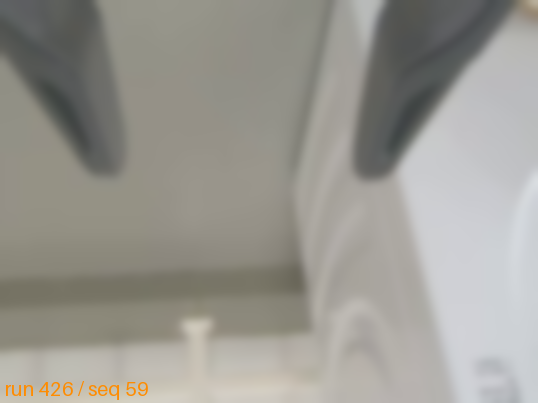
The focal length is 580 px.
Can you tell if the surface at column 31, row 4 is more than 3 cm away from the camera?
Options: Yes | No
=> Yes
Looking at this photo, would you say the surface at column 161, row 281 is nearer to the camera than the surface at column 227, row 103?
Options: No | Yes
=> No
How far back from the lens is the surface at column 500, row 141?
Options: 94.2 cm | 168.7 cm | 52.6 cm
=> 52.6 cm
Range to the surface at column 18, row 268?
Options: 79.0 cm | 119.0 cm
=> 119.0 cm
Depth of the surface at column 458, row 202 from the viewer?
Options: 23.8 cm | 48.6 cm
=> 48.6 cm
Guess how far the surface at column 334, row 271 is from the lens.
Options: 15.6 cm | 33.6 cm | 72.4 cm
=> 72.4 cm
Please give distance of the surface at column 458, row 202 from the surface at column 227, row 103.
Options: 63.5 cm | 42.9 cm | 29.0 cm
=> 42.9 cm
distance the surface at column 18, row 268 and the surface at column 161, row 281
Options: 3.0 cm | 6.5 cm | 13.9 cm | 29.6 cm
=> 29.6 cm
